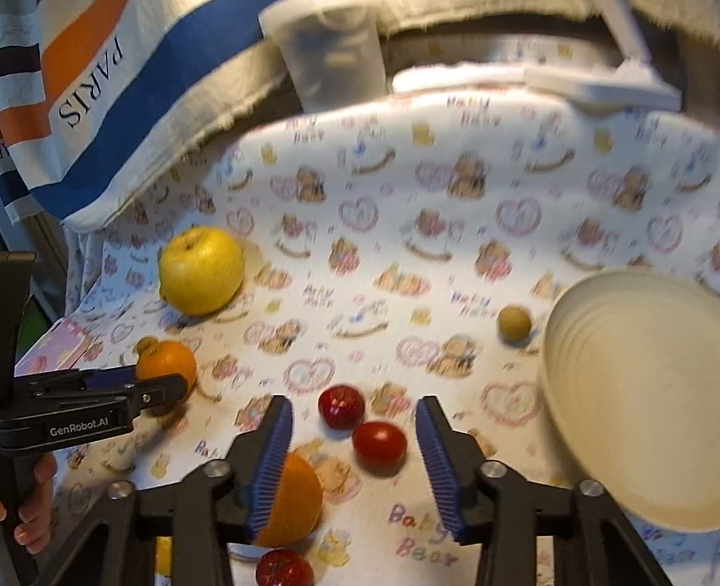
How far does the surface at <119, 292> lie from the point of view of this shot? approximately 435 millimetres
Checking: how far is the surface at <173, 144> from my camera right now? approximately 256 millimetres
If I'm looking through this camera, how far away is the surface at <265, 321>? approximately 282 millimetres
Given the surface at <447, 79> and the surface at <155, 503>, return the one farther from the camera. the surface at <447, 79>
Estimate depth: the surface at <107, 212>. approximately 308 millimetres
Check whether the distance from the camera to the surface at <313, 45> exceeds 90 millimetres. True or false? true
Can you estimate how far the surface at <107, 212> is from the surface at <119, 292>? approximately 178 millimetres
